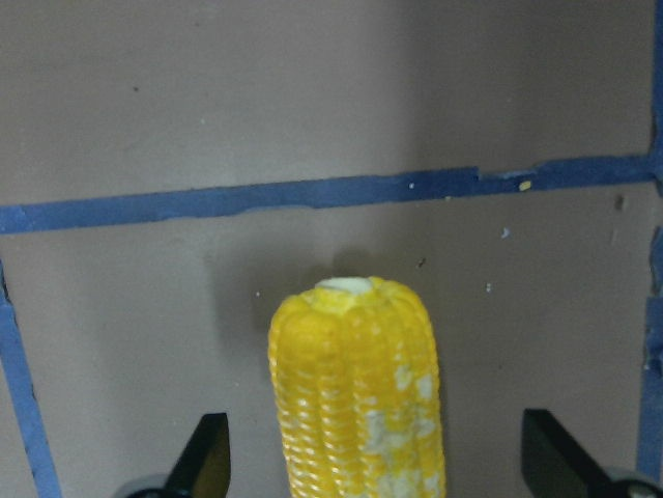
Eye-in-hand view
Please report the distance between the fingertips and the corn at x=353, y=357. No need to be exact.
About 4 centimeters.
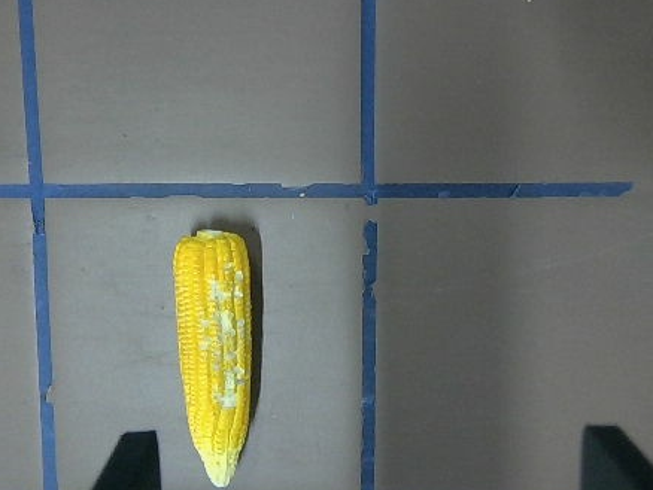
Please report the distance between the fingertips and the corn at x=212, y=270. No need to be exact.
About 30 centimeters.
